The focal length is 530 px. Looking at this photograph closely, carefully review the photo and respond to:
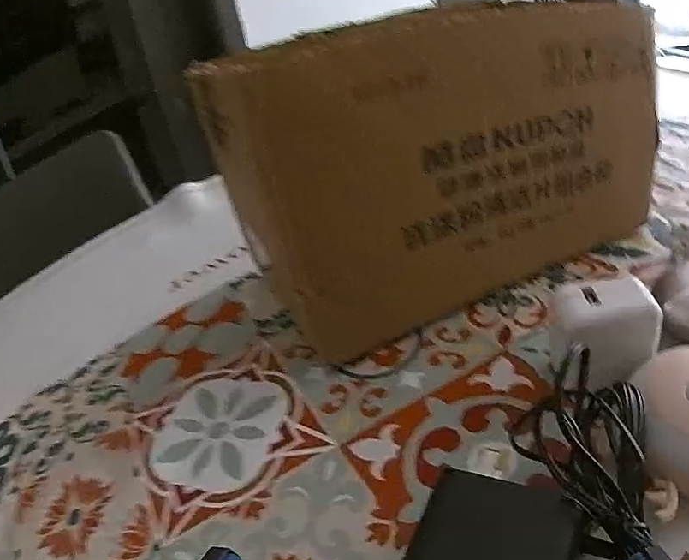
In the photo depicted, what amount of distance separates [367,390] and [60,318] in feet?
1.116

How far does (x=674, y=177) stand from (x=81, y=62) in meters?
3.489

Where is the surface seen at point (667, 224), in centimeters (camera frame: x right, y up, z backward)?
(21.9, 5.0, -31.8)

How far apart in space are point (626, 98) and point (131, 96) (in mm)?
1594

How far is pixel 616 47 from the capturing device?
236mm

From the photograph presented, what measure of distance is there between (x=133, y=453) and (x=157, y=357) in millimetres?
83

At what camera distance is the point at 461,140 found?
23.1cm

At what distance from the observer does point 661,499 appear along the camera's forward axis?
0.473ft

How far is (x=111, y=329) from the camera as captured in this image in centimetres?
38.6

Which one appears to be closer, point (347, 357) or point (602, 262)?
point (347, 357)

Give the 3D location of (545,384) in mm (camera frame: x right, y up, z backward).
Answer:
(91, -46, -222)

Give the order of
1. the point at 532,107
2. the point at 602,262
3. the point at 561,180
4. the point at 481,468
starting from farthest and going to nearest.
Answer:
the point at 602,262, the point at 561,180, the point at 532,107, the point at 481,468

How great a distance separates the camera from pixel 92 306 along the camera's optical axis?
43.8 centimetres

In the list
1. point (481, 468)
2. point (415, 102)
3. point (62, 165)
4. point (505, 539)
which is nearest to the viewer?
point (505, 539)

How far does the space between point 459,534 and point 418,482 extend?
2.05 inches

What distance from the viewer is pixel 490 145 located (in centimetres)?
23.8

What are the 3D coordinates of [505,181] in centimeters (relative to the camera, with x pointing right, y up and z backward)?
(7.7, 5.1, -25.0)

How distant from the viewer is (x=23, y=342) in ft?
1.414

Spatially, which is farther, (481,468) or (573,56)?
(573,56)

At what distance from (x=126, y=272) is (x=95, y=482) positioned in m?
0.262

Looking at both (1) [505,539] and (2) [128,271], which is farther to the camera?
(2) [128,271]

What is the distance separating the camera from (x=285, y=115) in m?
0.198

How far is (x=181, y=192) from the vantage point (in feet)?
2.033
